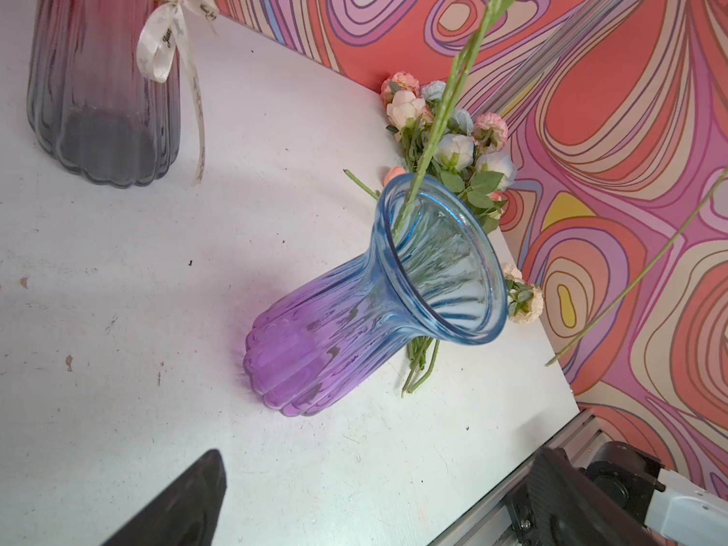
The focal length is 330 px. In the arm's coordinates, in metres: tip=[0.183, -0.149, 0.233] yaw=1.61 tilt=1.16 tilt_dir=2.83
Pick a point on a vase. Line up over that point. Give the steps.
Vase: pixel (328, 318)
Going straight down, the gripper lands at: (190, 495)
Gap right in the picture ≈ 0.031 m
Gap up in the picture ≈ 0.093 m
Picture right, in the arm's axes = (cos(yaw), sin(yaw)) = (cos(1.61), sin(1.61)) = (-0.039, 0.999)
Picture up, in the arm's axes = (-sin(yaw), cos(yaw)) = (-0.999, -0.039)
Move = gap right * picture right + gap up * picture up = 0.031 * (-0.039, 0.999) + 0.093 * (-0.999, -0.039) = (-0.094, 0.027) m
Target = tip + move = (0.183, -0.149) + (-0.094, 0.027) = (0.089, -0.122) m
Length of the move = sqrt((-0.094)^2 + 0.027^2) = 0.098 m
Already lined up (within 0.02 m)? 0.098 >= 0.02, so no
